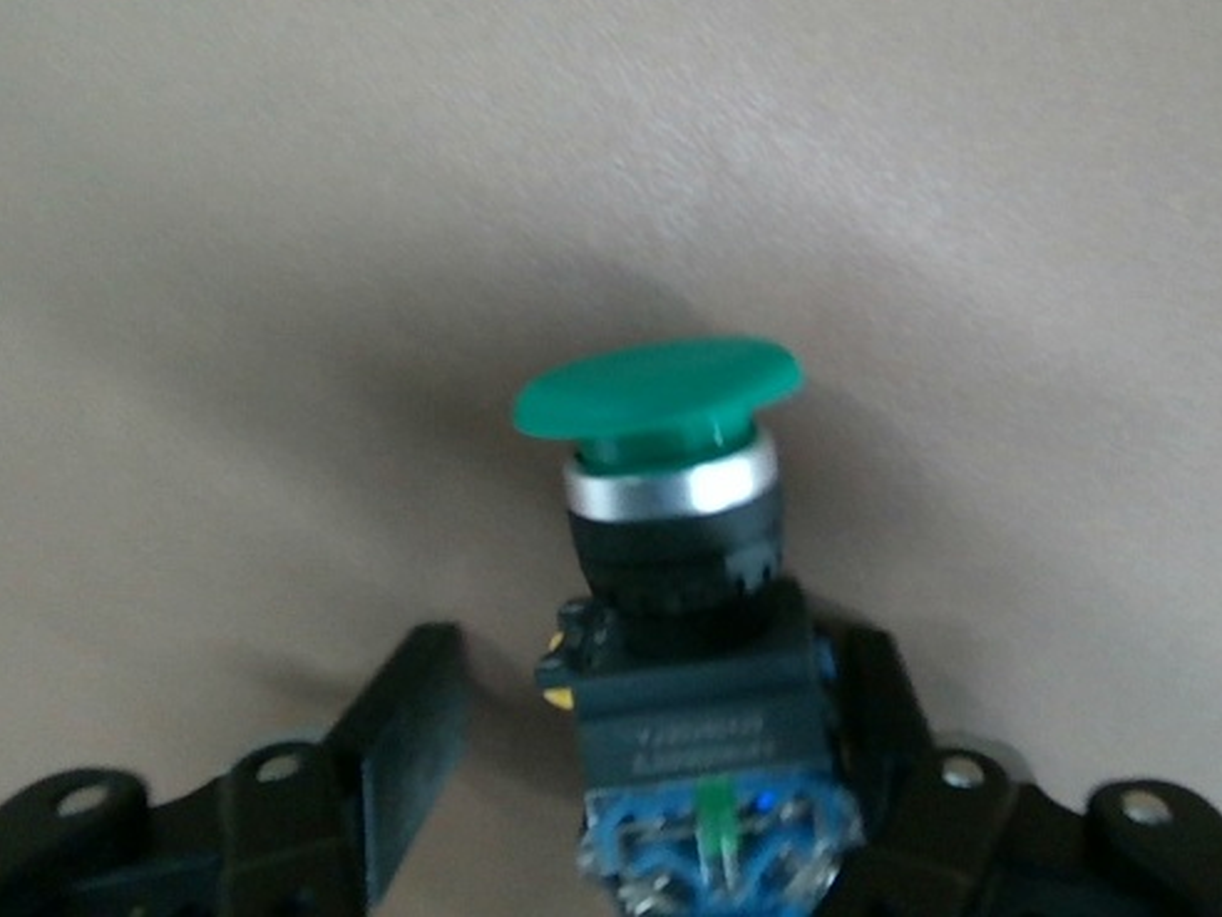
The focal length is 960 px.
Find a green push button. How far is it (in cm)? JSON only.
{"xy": [671, 406], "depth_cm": 12.1}
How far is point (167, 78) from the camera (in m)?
0.15
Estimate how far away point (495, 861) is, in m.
0.15
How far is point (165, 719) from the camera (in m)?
0.15
